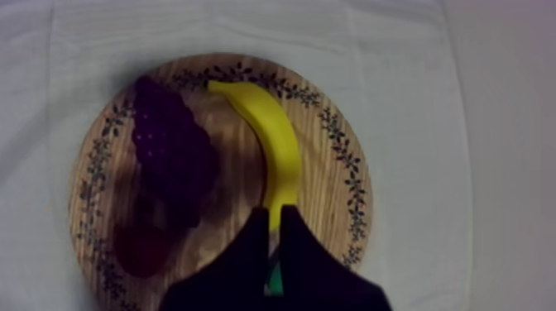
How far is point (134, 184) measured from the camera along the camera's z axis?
0.863 feet

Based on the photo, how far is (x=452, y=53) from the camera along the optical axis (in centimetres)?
43.2

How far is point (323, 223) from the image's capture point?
32.9cm

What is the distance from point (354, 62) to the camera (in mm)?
357

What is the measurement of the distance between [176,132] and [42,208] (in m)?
0.15

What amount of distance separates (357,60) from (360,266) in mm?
235

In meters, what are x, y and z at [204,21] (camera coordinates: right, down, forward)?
(-0.082, -0.134, 0.293)

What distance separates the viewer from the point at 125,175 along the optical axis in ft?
0.85

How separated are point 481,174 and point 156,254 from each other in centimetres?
45.4

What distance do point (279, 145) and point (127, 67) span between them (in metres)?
0.16

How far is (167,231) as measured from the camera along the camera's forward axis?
0.903 feet

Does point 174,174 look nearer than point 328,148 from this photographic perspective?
Yes

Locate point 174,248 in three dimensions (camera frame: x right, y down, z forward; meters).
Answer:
(-0.104, 0.085, 0.277)

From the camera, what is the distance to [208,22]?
295mm

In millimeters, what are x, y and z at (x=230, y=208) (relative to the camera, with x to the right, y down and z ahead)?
(-53, 49, 299)

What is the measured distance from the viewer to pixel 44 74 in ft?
0.76

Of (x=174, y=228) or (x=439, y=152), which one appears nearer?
(x=174, y=228)

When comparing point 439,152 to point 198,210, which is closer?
point 198,210

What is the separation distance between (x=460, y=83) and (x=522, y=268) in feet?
1.01

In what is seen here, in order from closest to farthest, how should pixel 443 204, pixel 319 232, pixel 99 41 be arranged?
1. pixel 99 41
2. pixel 319 232
3. pixel 443 204

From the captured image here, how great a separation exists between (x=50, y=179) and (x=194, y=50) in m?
0.18

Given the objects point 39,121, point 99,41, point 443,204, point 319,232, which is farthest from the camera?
point 443,204

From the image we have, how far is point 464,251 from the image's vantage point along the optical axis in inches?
16.89
